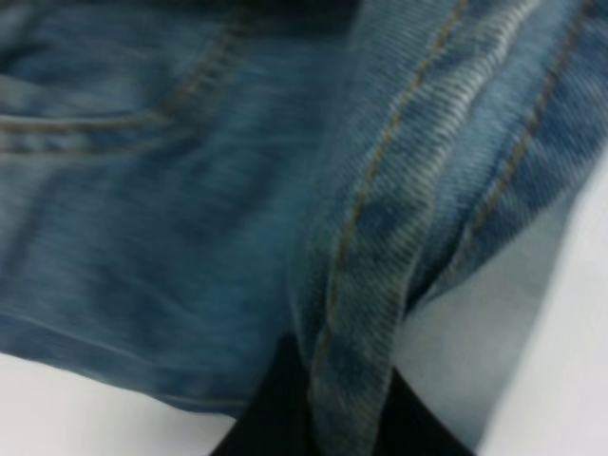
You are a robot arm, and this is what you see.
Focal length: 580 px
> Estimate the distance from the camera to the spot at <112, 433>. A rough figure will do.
22 cm.
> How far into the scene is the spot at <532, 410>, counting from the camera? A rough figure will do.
30 cm.
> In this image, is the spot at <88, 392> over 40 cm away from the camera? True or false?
False.
